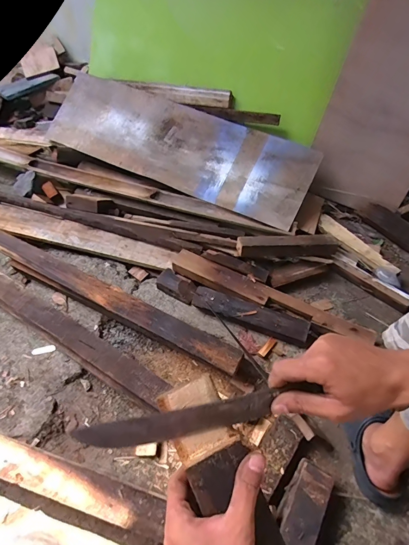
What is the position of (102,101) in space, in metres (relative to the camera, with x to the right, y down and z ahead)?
(-0.360, -0.600, 1.172)

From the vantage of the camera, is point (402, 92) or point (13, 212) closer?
point (402, 92)

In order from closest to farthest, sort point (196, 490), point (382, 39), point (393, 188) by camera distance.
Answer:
point (196, 490)
point (382, 39)
point (393, 188)

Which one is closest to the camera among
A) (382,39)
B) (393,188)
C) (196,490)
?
(196,490)

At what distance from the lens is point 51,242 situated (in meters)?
1.061

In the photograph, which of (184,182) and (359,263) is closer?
(359,263)

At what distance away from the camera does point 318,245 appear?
3.023 ft

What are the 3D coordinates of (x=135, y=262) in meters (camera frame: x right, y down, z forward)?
(-0.209, -0.030, 1.009)

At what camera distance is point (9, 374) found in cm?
86.0

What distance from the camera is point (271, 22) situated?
3.294 ft

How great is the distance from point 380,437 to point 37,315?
813mm

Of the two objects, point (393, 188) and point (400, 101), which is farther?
point (393, 188)

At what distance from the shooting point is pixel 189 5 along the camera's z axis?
3.766ft

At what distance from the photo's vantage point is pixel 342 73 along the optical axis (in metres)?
0.960

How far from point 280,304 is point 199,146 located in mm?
575

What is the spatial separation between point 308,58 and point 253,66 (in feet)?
0.835

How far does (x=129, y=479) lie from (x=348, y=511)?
0.461 m

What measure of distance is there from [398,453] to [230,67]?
4.355ft

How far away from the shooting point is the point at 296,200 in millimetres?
1013

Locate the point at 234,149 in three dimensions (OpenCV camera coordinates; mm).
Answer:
(95, -393, 1066)

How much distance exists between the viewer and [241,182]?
1041mm

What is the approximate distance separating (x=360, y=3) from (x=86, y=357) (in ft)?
3.767

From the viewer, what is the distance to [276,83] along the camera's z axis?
1.198 m
